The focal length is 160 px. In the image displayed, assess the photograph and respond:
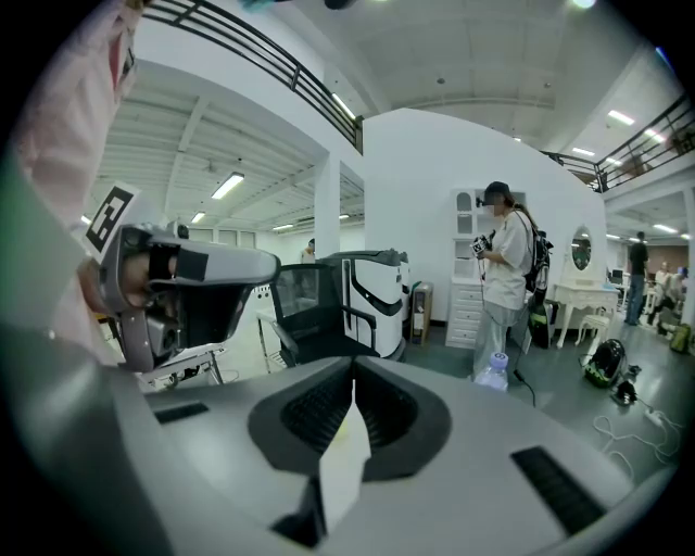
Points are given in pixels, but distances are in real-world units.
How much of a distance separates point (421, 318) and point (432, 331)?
1.832ft

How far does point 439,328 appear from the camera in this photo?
2.08 metres

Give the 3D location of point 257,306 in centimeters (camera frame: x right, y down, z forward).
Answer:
(-222.3, 71.1, 340.3)

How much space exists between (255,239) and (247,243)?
1.275 ft

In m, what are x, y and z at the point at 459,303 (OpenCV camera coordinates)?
(1.106, 0.291, 1.537)

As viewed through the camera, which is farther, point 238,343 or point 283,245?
point 283,245

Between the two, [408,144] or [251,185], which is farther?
[251,185]

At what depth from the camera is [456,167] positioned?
1792mm

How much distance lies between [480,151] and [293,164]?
282.6cm

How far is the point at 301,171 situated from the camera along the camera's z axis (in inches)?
99.21

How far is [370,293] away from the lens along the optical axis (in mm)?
1165

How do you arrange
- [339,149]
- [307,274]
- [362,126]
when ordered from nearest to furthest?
[307,274], [339,149], [362,126]

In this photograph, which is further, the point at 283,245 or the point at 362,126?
the point at 283,245

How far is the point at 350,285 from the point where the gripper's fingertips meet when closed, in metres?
1.11

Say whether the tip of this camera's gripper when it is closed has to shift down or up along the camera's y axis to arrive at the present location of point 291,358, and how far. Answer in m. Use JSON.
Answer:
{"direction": "down", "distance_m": 0.429}

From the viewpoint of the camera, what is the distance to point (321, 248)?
6.160 feet

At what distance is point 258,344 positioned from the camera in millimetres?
2147

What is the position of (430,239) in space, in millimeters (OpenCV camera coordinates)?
(1045, -502, 2108)

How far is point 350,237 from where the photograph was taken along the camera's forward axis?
505.9cm

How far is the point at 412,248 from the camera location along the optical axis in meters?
2.25

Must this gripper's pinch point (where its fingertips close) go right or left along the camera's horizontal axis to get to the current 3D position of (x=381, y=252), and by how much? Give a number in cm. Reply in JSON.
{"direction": "right", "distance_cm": 21.0}

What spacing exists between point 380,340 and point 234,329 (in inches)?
45.36

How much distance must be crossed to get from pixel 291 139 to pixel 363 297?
73.55 inches

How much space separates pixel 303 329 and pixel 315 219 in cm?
135.2

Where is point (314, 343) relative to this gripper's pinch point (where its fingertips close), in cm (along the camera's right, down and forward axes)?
(-26.4, 40.5, 93.1)

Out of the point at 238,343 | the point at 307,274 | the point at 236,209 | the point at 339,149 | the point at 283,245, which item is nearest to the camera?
the point at 307,274

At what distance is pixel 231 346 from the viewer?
6.590 ft
